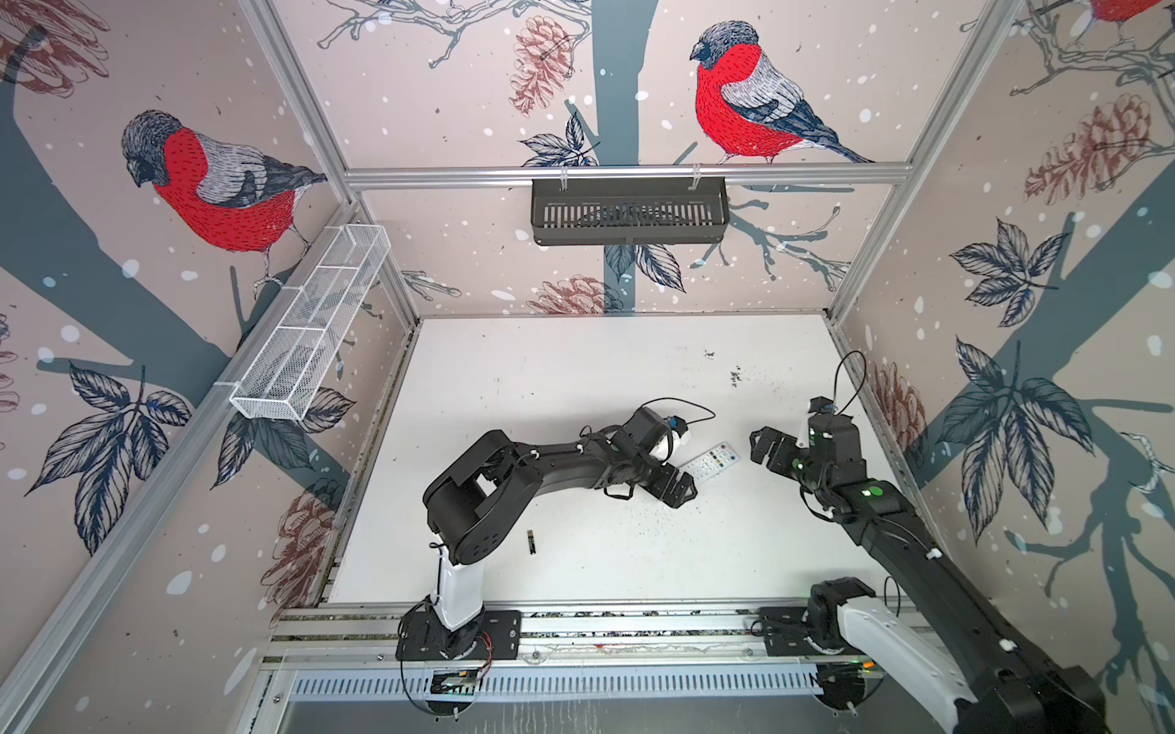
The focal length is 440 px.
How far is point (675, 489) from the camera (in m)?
0.802
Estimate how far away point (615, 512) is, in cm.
88.4
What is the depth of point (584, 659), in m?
0.731
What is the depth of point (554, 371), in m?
1.117
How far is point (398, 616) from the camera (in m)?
0.780
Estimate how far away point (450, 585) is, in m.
0.561
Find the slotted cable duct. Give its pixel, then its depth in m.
(366, 683), 0.713 m
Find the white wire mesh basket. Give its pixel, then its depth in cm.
(281, 378), 72.2 cm
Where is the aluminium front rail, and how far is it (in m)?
(300, 635), 0.768 m
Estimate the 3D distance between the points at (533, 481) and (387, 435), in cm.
67.7
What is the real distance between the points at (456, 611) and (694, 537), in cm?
45.2
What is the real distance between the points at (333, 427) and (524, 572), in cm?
51.6
